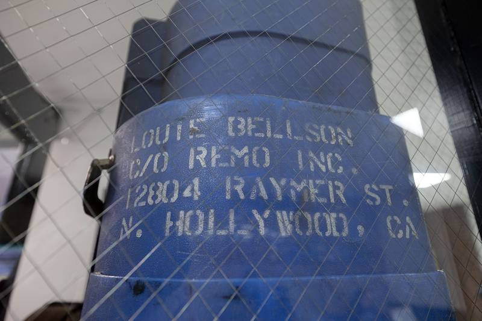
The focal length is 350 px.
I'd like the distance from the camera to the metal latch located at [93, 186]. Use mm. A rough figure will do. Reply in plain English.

By my estimate, the metal latch located at [93, 186] is 432 mm from the camera.

